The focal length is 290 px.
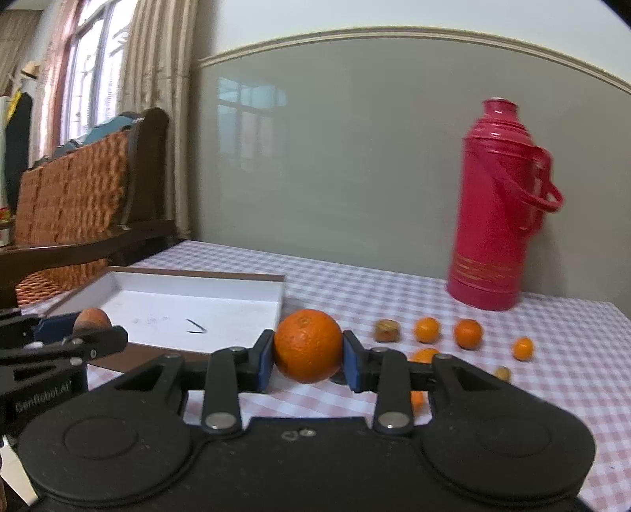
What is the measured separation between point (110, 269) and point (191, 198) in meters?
0.437

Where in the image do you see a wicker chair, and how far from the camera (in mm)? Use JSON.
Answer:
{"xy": [75, 197], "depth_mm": 757}

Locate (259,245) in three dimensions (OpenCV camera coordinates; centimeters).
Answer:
(-12.9, -5.6, 76.8)

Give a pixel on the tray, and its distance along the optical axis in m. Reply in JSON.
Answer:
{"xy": [166, 303], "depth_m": 0.422}

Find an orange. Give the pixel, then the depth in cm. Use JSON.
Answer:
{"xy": [308, 345], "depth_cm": 11.9}

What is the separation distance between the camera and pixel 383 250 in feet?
2.099

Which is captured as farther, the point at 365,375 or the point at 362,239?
the point at 362,239

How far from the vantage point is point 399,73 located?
19.97 inches

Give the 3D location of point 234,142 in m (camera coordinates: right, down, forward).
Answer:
(-0.194, -0.329, 0.711)

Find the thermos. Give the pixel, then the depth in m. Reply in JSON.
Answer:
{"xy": [497, 221], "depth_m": 0.396}

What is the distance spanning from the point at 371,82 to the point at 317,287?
1.495 feet

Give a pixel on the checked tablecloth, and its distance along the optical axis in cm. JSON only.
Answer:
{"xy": [355, 284], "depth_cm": 54.0}

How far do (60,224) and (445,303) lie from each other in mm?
1247

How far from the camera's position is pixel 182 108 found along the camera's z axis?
27.20 inches

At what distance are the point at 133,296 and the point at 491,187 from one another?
0.617m

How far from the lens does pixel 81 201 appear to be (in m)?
0.731

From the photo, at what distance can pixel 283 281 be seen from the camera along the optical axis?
0.445 meters

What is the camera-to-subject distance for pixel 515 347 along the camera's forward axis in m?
0.299

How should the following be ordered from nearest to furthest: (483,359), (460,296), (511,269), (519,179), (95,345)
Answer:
(95,345), (483,359), (519,179), (511,269), (460,296)

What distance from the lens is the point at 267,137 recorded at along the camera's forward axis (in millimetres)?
671

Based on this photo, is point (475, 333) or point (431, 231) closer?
point (475, 333)

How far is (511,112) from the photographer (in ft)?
1.180
